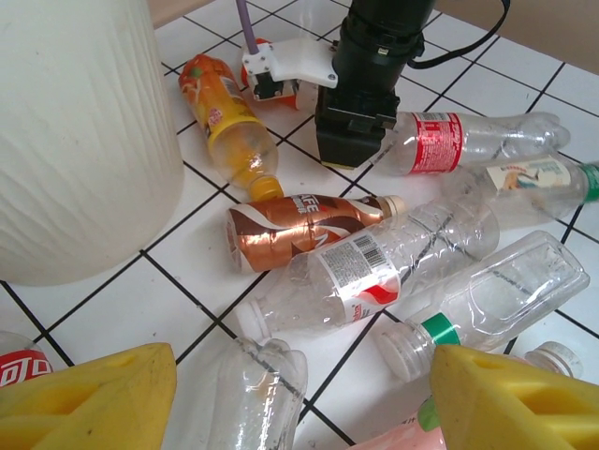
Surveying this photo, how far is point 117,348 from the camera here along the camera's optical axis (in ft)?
0.975

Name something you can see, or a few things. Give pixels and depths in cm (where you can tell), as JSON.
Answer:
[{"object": "red-labelled bottle", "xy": [450, 141], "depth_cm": 35.8}, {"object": "clear bottle", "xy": [257, 390]}]

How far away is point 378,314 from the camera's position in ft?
1.048

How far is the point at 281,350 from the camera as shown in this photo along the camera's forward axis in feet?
0.829

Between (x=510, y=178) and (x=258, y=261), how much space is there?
0.769 feet

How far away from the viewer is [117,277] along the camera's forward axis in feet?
1.087

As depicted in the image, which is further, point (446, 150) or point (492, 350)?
point (446, 150)

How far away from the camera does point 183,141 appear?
1.394 ft

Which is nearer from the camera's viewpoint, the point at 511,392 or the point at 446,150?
the point at 511,392

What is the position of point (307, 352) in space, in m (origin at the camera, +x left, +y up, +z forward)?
(-0.008, -0.101, 0.300)

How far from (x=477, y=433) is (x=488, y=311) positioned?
22.3cm

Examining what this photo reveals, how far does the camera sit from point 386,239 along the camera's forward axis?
0.289 meters

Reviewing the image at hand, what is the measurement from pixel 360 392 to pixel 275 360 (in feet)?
0.267

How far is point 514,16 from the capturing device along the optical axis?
23.26 inches

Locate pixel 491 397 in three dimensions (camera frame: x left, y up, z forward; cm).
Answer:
(-3.5, -3.1, 6.6)

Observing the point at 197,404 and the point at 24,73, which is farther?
the point at 197,404

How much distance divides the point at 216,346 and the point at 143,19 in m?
0.245

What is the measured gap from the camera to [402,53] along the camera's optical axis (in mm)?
273
